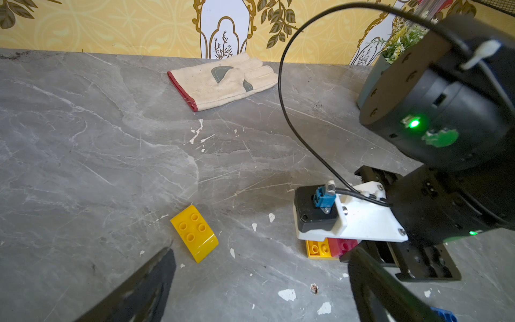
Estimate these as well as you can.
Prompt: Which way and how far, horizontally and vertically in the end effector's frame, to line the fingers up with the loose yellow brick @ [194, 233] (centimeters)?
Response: 7.9 cm left and 9.0 cm down

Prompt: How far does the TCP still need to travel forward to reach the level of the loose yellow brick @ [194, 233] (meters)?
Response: about 0.093 m

